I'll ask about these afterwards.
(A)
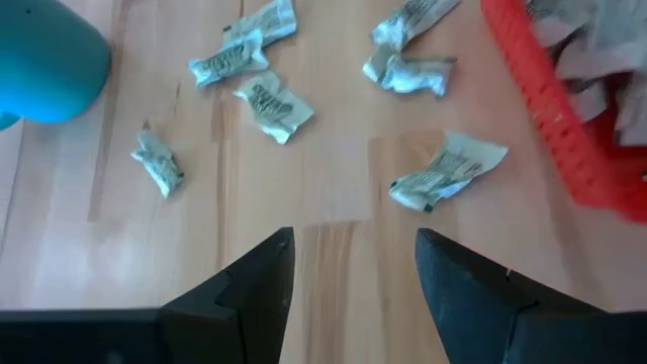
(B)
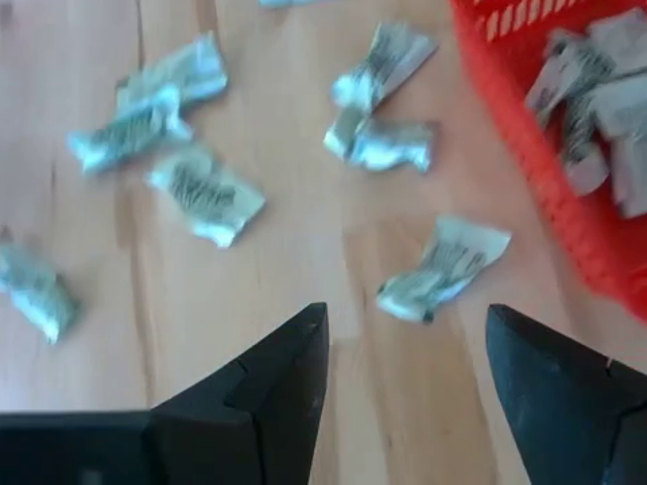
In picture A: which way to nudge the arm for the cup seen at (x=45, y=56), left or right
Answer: left
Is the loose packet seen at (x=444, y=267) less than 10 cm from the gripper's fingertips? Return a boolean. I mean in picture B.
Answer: true
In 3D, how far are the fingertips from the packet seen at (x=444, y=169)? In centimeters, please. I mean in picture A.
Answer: about 8.4 cm
